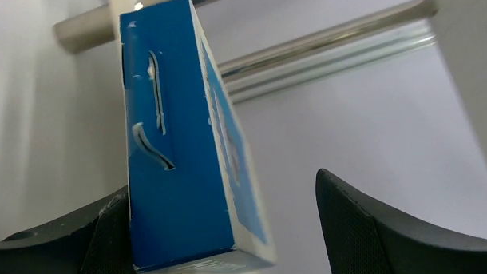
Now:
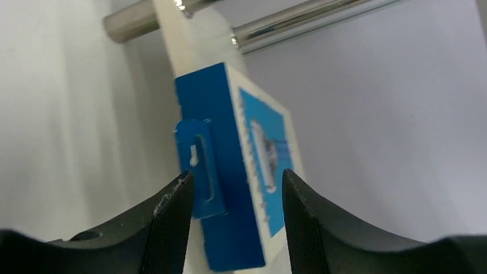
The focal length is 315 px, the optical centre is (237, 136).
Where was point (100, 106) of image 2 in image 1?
[28, 105]
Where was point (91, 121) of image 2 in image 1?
[9, 117]
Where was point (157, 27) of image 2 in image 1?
[113, 36]
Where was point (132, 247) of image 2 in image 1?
on the gripper
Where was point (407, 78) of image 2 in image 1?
[380, 134]
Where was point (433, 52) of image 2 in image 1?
[402, 109]
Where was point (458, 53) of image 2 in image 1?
[426, 111]
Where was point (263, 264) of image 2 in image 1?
moved
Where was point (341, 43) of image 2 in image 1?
[313, 100]
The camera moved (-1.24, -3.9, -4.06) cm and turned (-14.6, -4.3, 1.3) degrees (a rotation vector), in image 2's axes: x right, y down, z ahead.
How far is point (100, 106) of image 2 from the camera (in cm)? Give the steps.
Same point in image 1: (28, 105)
Lens distortion: small
Corrected for the turn = (28, 105) rotated by (14.6, 4.3, -1.3) degrees = (48, 28)
Shift in y = 28 - 106 = -78 px
Pixels from centre = 28 - 136 = -108 px
Depth = (focal length * move down - pixels from centre * move ahead) / shift = (315 * (-3.9) - (-108) * (-4.06)) / (-78) = (-1228.5 - 438.48) / (-78) = -1666.98 / (-78) = 21.4 cm
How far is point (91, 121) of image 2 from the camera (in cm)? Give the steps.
Same point in image 1: (9, 117)
Lens distortion: small
Corrected for the turn = (9, 117) rotated by (14.6, 4.3, -1.3) degrees = (33, 42)
Shift in y = 42 - 121 = -79 px
Pixels from centre = 42 - 136 = -94 px
Depth = (focal length * move down - pixels from centre * move ahead) / shift = (315 * (-3.9) - (-94) * (-4.06)) / (-79) = (-1228.5 - 381.64) / (-79) = -1610.14 / (-79) = 20.4 cm
